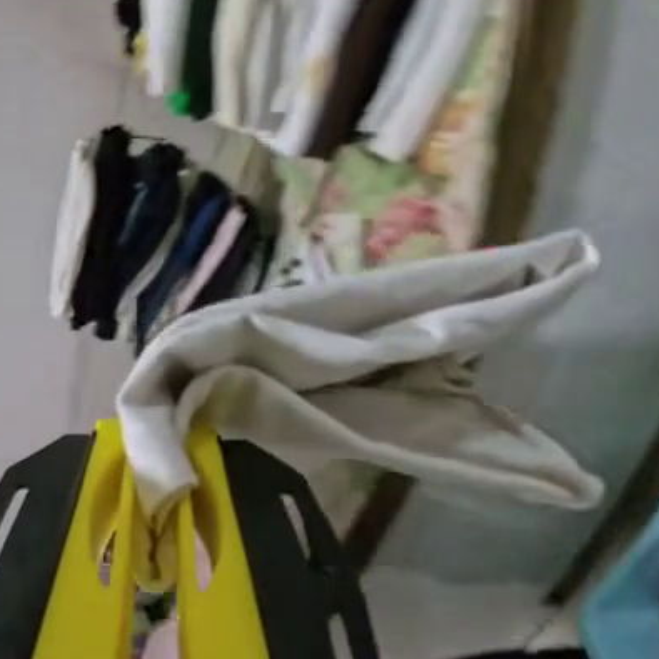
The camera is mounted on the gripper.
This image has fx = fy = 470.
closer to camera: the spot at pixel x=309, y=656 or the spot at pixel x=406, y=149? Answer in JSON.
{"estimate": "spot at pixel x=309, y=656"}
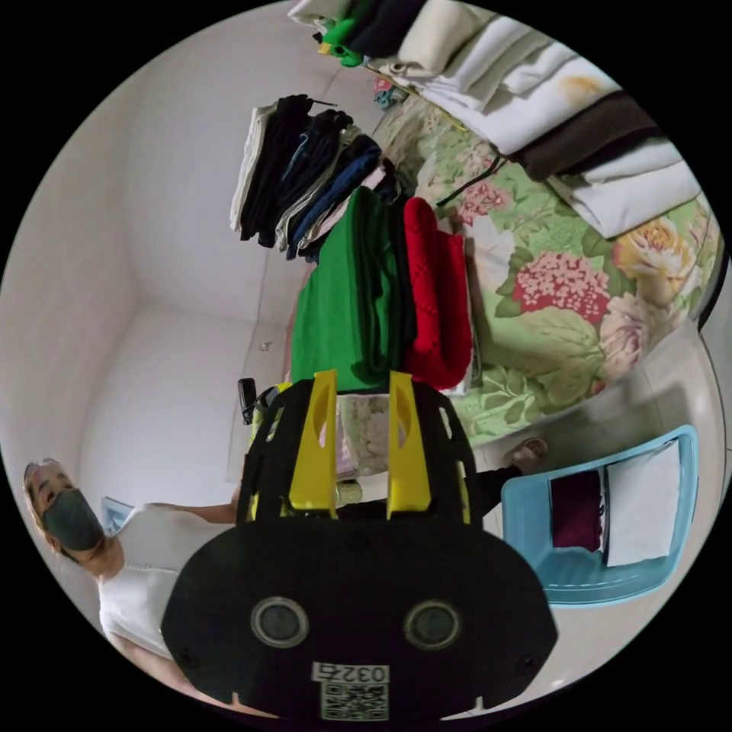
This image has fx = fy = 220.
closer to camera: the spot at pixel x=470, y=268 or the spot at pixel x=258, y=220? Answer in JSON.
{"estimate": "spot at pixel x=470, y=268"}
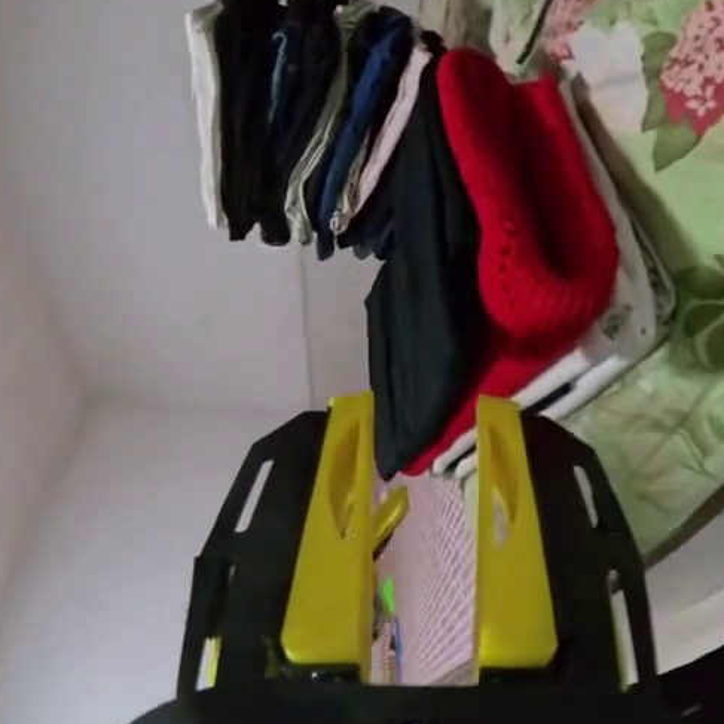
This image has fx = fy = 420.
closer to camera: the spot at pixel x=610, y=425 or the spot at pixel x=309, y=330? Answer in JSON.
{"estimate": "spot at pixel x=610, y=425"}
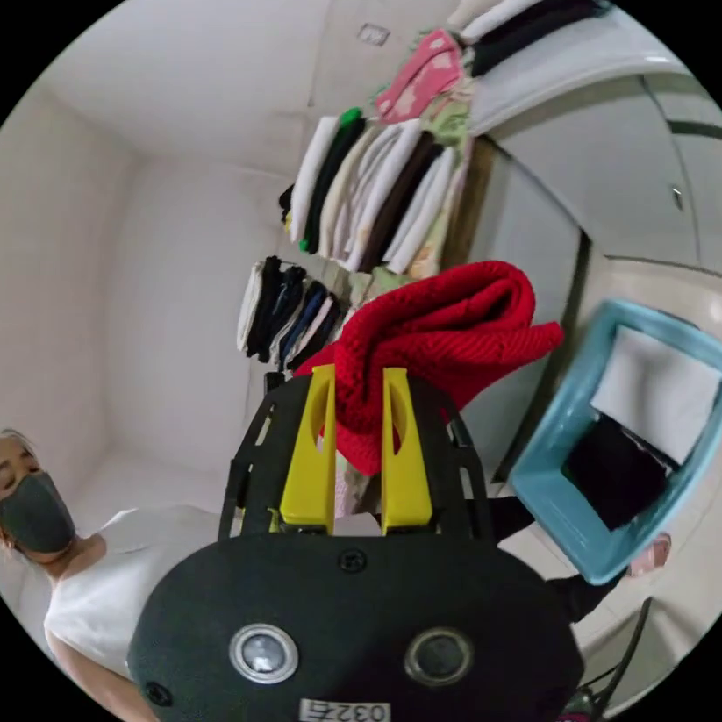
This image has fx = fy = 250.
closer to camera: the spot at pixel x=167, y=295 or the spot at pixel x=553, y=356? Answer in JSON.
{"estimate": "spot at pixel x=553, y=356"}
